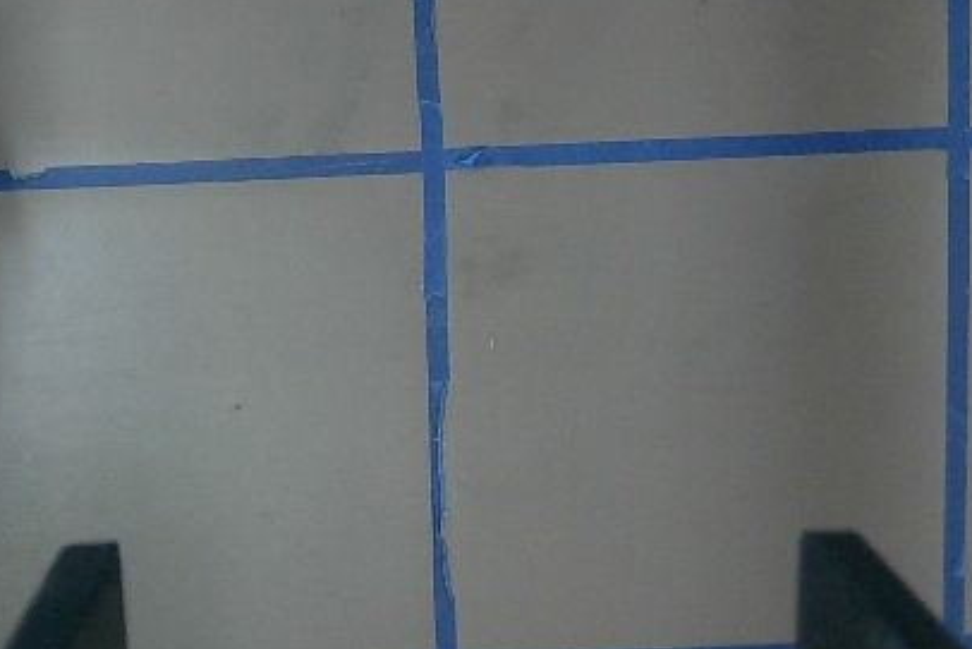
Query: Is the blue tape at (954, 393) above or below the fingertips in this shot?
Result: above
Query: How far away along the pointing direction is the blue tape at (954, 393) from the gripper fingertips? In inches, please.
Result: approximately 13.6 inches
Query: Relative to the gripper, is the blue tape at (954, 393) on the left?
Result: no
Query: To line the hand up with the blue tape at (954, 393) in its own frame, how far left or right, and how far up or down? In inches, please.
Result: right by 10.0 inches / down by 3.3 inches
